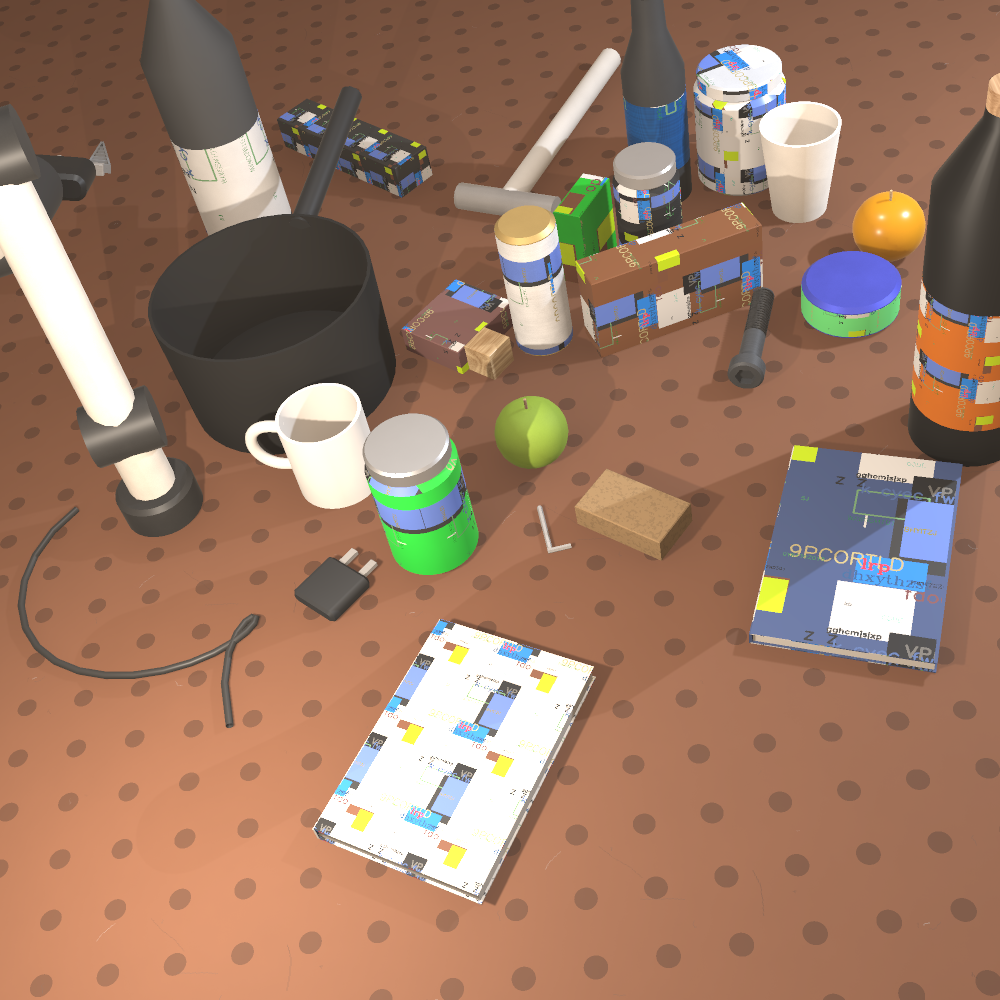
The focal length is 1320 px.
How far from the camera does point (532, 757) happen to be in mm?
907

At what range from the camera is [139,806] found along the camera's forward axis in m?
0.949

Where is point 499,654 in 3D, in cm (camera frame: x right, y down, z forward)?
(0.0, 11.4, 97.0)

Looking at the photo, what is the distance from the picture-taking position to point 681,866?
0.852m

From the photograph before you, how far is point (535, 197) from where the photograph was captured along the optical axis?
1.319 metres

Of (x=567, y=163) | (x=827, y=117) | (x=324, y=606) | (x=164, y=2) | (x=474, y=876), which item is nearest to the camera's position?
(x=474, y=876)

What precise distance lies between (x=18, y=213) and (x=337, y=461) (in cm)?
30.8

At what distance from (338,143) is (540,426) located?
38.7 centimetres

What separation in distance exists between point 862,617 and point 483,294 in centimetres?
48.4

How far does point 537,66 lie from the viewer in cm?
153.5

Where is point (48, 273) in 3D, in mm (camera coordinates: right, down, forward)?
(-325, -163, 948)

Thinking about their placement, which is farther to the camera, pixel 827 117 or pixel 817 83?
pixel 817 83

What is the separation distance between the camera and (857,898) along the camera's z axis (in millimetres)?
820

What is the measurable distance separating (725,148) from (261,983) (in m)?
0.859

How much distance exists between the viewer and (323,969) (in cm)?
84.5

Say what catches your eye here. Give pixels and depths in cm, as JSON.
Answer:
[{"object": "cup", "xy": [800, 165], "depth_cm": 121.0}, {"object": "hex key", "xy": [547, 536], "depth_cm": 105.1}]

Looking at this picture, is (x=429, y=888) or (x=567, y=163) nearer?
(x=429, y=888)

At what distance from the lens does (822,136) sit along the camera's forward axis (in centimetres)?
124.8
